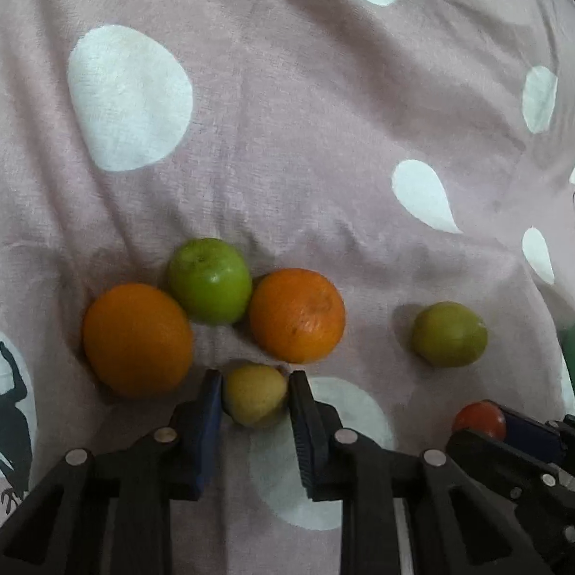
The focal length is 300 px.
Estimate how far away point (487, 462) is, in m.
0.072
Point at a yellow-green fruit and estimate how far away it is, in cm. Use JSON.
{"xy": [449, 334], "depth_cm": 12.6}
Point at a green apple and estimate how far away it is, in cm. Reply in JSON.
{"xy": [210, 281], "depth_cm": 11.0}
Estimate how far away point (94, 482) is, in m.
0.060
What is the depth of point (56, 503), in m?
0.048
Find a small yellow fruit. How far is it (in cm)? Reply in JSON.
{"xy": [254, 394], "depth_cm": 10.5}
